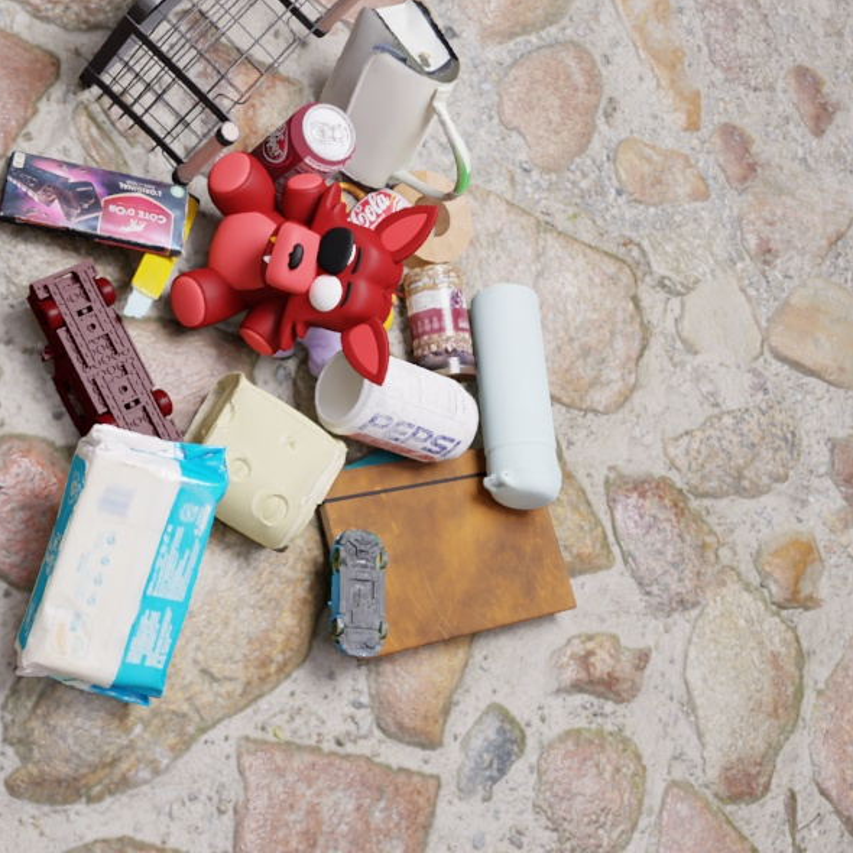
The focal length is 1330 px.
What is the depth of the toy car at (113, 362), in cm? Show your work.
Edge pixels: (81, 260), (174, 441)
Actual size parallel to the image plane ≈ 16.3 cm
Apparent size = √((174 - 81)² + (441 - 260)²) = 203 px
Depth = focal length × actual size / apparent size = 1330 × 16.3 / 203 = 106.8 cm
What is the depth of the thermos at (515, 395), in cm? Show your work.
Edge pixels: (505, 283), (525, 510)
Actual size parallel to the image plane ≈ 21.2 cm
Apparent size = √((525 - 505)² + (510 - 283)²) = 228 px
Depth = focal length × actual size / apparent size = 1330 × 21.2 / 228 = 123.7 cm
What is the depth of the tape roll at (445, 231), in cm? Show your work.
Edge pixels: (433, 172), (433, 263)
Actual size parallel to the image plane ≈ 8.8 cm
Apparent size = 263 - 172 = 91 px
Depth = focal length × actual size / apparent size = 1330 × 8.8 / 91 = 128.6 cm
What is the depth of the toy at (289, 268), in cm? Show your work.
Edge pixels: (209, 172), (430, 235)
Actual size parallel to the image plane ≈ 19.2 cm
Apparent size = √((430 - 209)² + (235 - 172)²) = 230 px
Depth = focal length × actual size / apparent size = 1330 × 19.2 / 230 = 111.0 cm
